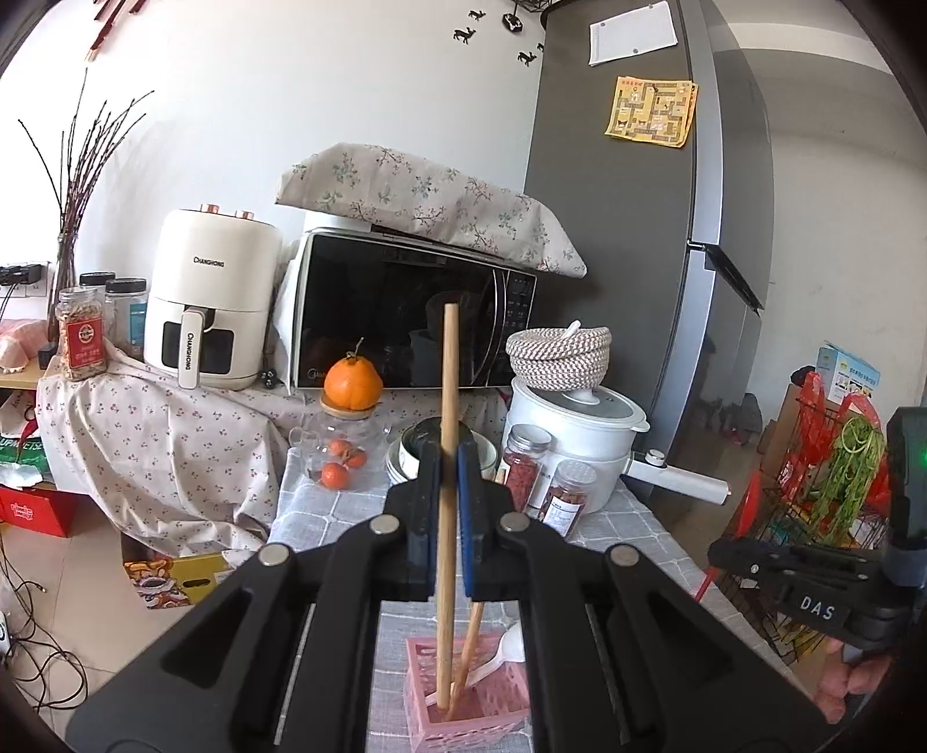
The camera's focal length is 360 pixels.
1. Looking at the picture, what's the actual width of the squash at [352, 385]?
7.5 centimeters
